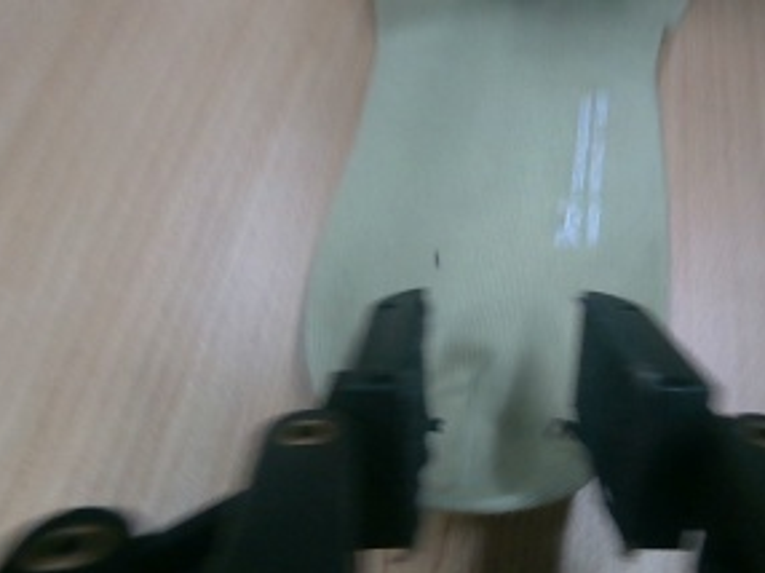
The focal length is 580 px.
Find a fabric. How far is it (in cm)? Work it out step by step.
Location: (498, 210)
Endpoints: (321, 241), (668, 261)
Size in pixels = √((668 − 321)² + (261 − 241)²) = 348 px
True size ≈ 8.2 cm
Distance = focal length × true size / size in pixels = 580 × 8.2 / 348 = 13.7 cm
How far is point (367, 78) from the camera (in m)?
0.163
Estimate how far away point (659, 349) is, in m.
0.080
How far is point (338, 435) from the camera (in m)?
0.071
